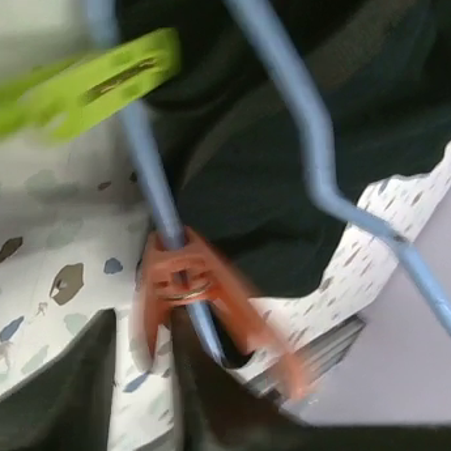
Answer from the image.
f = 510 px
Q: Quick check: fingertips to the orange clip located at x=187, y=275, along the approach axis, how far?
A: 1.0cm.
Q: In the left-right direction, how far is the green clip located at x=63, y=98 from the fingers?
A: Left: 1.4cm.
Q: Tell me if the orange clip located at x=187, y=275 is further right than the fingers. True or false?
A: True.
